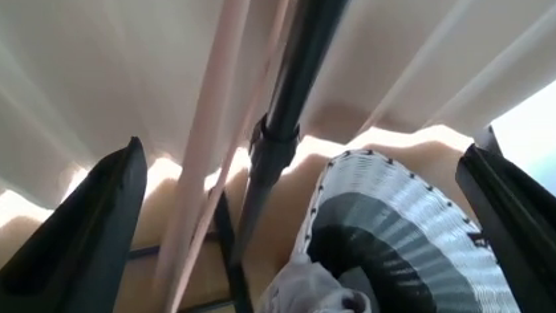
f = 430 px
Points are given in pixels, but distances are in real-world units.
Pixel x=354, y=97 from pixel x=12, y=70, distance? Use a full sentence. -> Taking depth into account, pixel x=354, y=97 and pixel x=12, y=70 are 69.5 centimeters apart.
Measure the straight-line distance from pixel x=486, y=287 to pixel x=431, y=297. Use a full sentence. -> Measured in 3D, the distance from pixel x=486, y=287 to pixel x=431, y=297 is 17.2 centimeters.
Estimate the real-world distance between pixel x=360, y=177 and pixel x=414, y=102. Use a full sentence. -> The distance from pixel x=360, y=177 to pixel x=414, y=102 is 35.3 centimeters.
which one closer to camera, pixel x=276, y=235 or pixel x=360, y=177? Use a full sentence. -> Comparing pixel x=276, y=235 with pixel x=360, y=177, the nearer to the camera is pixel x=360, y=177.
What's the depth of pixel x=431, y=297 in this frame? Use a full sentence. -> In this image, the depth of pixel x=431, y=297 is roughly 88.8 centimeters.
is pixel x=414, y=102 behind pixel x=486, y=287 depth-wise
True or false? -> True.
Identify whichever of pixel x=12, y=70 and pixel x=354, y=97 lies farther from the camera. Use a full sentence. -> Of the pair pixel x=12, y=70 and pixel x=354, y=97, the one farther out is pixel x=354, y=97.
